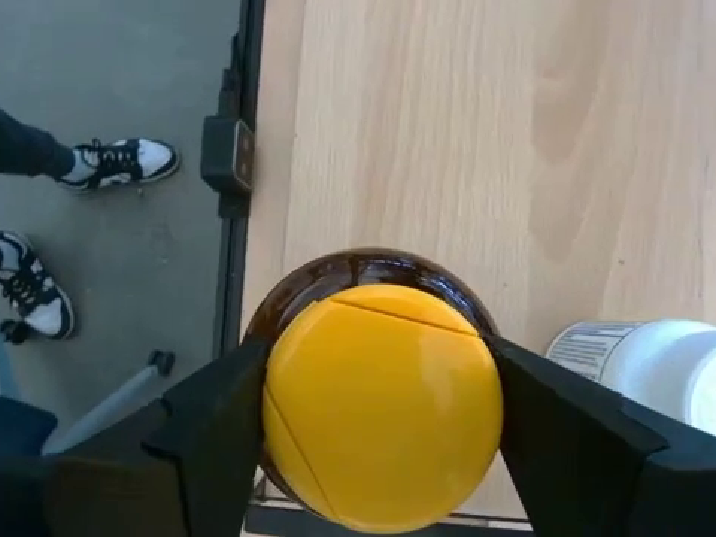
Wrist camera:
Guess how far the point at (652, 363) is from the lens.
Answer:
15.2cm
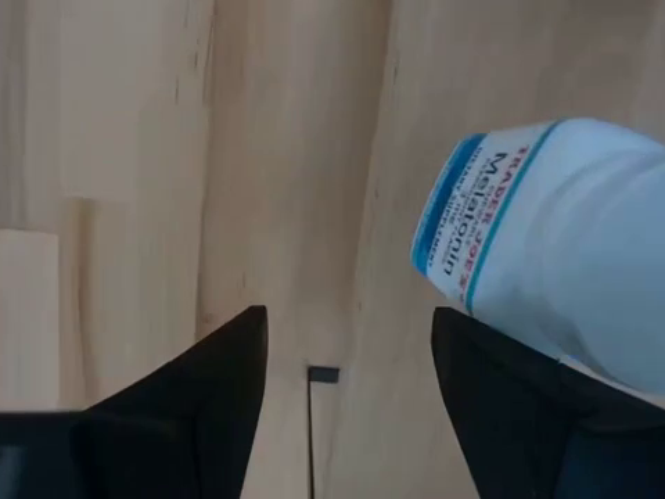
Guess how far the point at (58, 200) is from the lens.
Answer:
28.5cm
